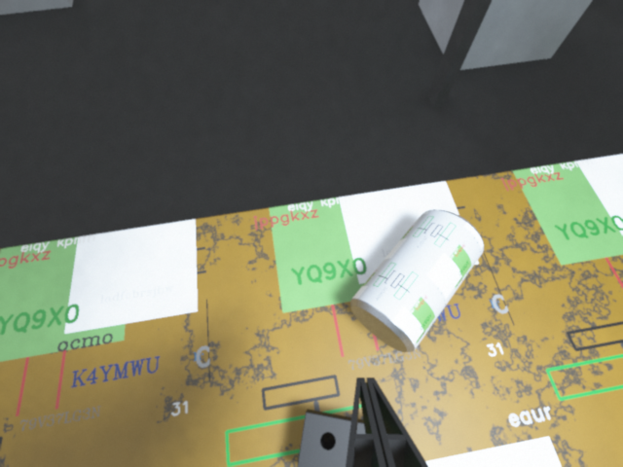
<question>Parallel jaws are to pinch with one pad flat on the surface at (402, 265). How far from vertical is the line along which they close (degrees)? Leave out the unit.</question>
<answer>31</answer>
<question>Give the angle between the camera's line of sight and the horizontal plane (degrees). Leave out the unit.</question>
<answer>65</answer>
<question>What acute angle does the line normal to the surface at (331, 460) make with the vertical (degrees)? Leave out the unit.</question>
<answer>0</answer>
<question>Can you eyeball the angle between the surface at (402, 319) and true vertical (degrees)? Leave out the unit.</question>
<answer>74</answer>
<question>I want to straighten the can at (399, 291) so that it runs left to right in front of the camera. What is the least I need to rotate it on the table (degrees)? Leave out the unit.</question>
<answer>49</answer>
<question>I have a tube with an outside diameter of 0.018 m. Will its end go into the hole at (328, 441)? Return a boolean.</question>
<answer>False</answer>
